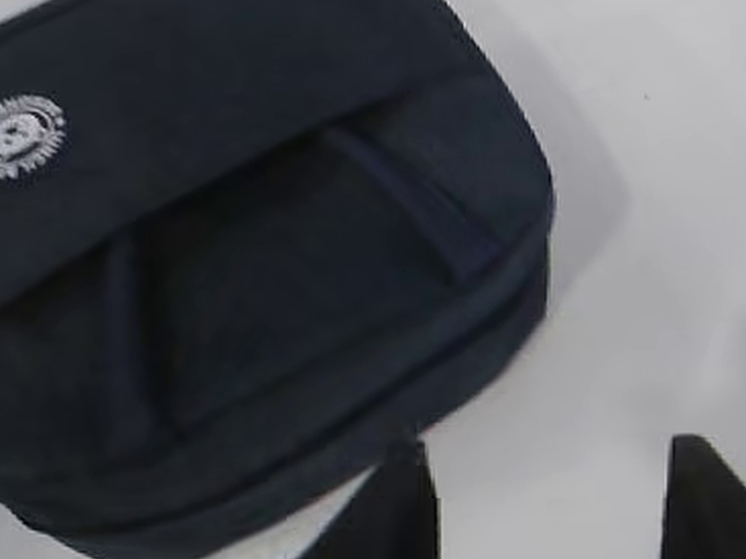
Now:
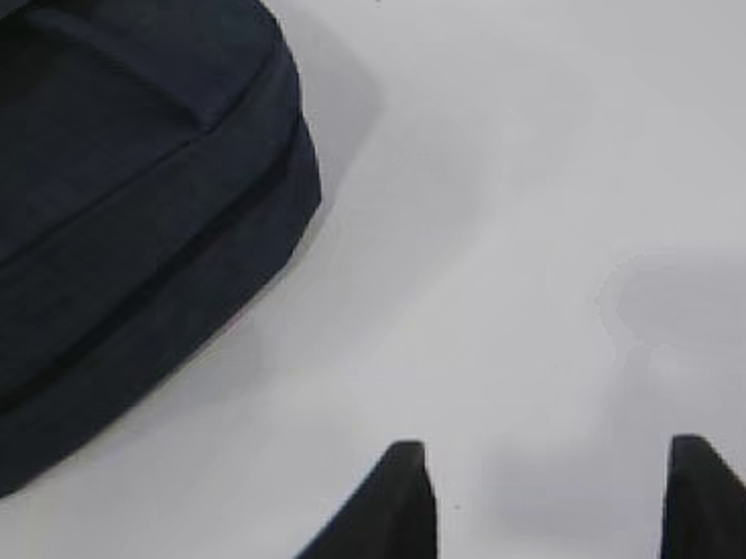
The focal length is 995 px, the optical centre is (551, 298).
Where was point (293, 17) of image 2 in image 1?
[560, 99]
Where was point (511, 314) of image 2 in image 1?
hidden
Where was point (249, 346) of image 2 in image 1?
[443, 459]
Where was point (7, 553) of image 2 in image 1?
out of view
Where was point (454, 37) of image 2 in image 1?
[715, 157]
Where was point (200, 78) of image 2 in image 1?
[463, 229]
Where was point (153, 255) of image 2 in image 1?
[379, 387]
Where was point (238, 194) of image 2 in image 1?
[471, 335]
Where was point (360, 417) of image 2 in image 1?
out of view
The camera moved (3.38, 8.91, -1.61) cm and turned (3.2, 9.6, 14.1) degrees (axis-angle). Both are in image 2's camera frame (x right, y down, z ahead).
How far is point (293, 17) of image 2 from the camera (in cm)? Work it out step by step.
In image 1: (560, 99)
Lens distortion: small
Corrected for the turn = (560, 99) rotated by (-3.2, -9.6, -14.1) degrees = (352, 177)
Shift in y = 177 - 17 = 160 px
Pixels from centre = 177 - 298 = -121 px
Depth = (focal length · move down - pixels from centre · move ahead) / shift = (995 · 8.91 - (-121) · (-1.61)) / 160 = (8865.45 - 194.81) / 160 = 8670.64 / 160 = 54.2 cm
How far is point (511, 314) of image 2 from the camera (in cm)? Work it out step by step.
In image 1: hidden, so can't triangulate
Estimated depth ≈ 43.8 cm
